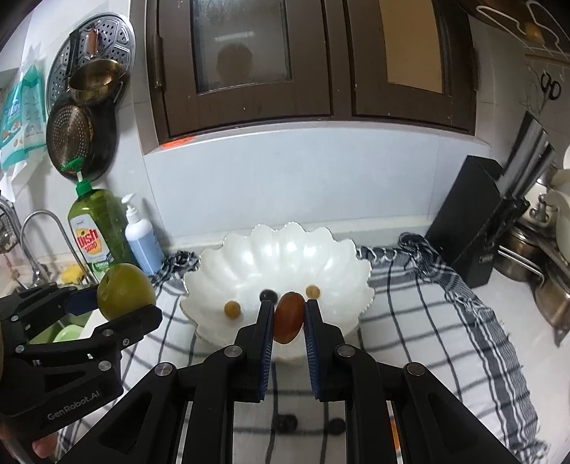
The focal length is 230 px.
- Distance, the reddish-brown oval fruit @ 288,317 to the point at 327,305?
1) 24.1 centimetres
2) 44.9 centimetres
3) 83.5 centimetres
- 1
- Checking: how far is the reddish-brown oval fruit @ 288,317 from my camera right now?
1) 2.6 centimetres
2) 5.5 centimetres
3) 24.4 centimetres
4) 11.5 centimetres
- 4
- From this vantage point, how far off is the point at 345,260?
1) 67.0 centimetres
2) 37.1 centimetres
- 2
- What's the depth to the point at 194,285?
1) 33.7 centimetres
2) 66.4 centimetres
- 1
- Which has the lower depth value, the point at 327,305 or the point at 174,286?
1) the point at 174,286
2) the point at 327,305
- 2
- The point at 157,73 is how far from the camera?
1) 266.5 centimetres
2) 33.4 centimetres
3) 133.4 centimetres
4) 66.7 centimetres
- 2
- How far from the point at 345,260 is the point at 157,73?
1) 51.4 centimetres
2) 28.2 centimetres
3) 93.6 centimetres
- 1
